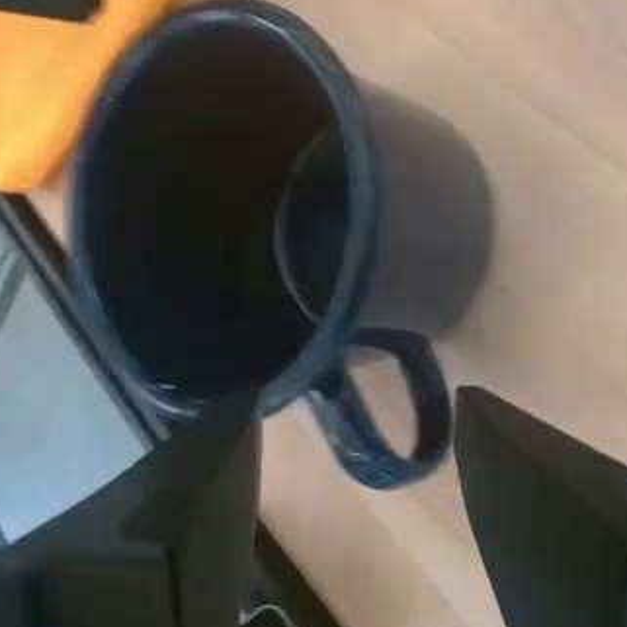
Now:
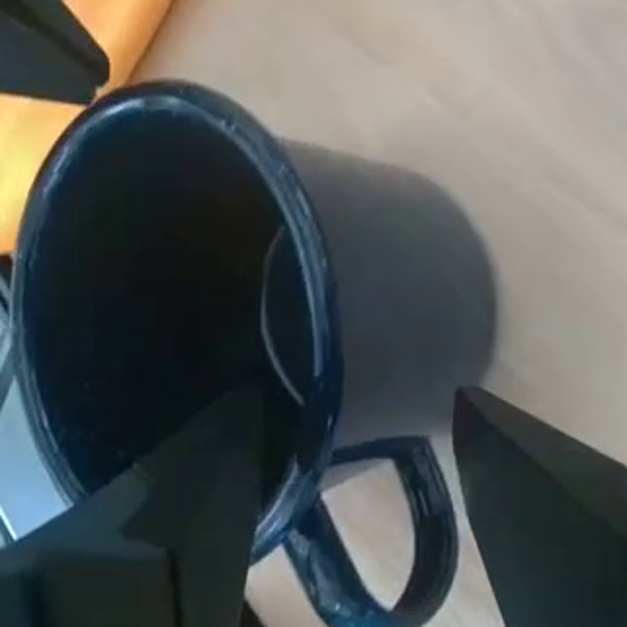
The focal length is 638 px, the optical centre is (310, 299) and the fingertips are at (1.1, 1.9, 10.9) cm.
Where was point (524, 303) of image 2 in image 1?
[518, 225]
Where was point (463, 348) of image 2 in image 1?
[464, 268]
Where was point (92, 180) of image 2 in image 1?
[160, 85]
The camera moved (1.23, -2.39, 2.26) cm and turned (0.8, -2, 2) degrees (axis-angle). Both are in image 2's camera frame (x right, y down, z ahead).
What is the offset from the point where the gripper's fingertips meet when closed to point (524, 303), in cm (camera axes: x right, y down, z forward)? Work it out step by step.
Match in image 1: (518, 225)
Lens distortion: small
Without the rotation = (518, 225) rotated by (-0.8, 2, -2) degrees = (540, 226)
Shift in y = 226 - 303 = -77 px
Pixels from centre = 226 - 299 = -73 px
Depth = (focal length × move down - pixels from centre × move ahead) / shift = (638 × (-2.39) - (-73) × 2.26) / (-77) = (-1524.82 - (-164.98)) / (-77) = -1359.84 / (-77) = 17.7 cm
Right of the camera = (x - centre x) × depth / focal length = (524 - 310) × 17.7 / 638 = 5.9 cm
Down from the camera = (y - centre y) × depth / focal length = (303 - 299) × 17.7 / 638 = 0.1 cm
Offset = (right, down, depth) - fingertips = (5.9, 0.1, 17.7) - (1.1, 1.9, 10.9) = (4.8, -1.8, 6.8) cm
Between the fingers? no
